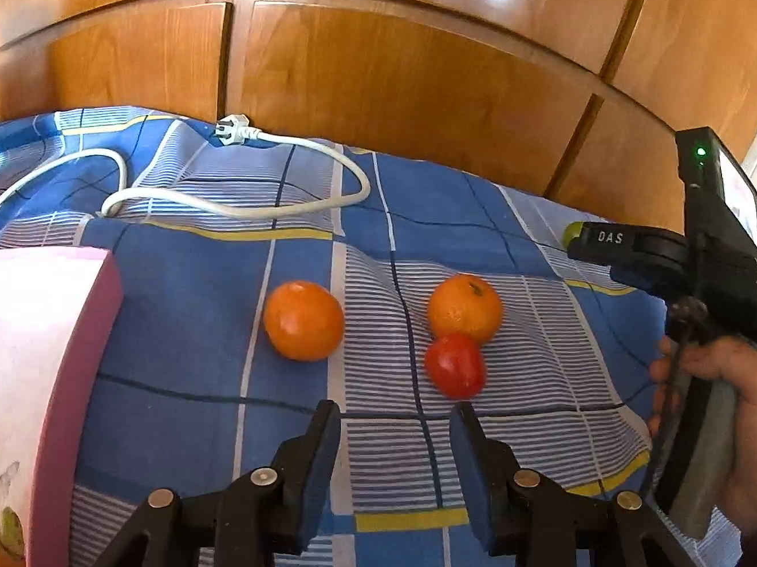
A gripper closing on the smooth orange fruit at (302, 317) needs an opening of about 4 cm.
The image puts the smooth orange fruit at (302, 317) at a depth of 14 cm.
Relative to the camera, the red tomato sits at a depth of 15 cm.
The red tomato at (454, 364) and the smooth orange fruit at (302, 317) are 7 cm apart.
